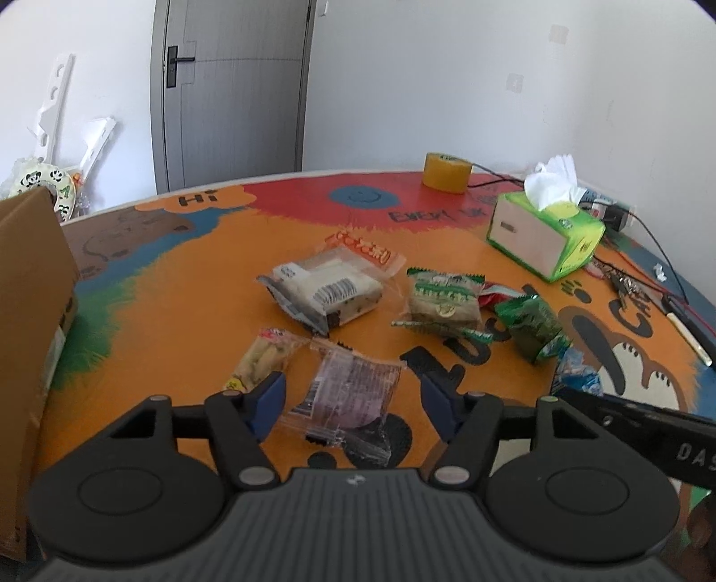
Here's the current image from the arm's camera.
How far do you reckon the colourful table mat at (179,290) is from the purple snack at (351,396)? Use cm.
16.6 centimetres
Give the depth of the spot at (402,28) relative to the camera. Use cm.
92.5 centimetres
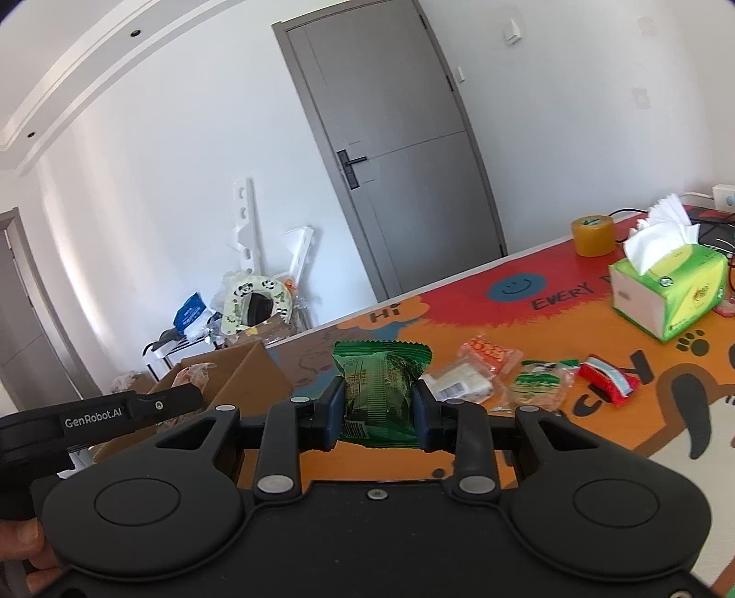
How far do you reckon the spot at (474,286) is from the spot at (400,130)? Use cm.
154.6 centimetres
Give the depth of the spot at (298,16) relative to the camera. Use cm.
146.5 centimetres
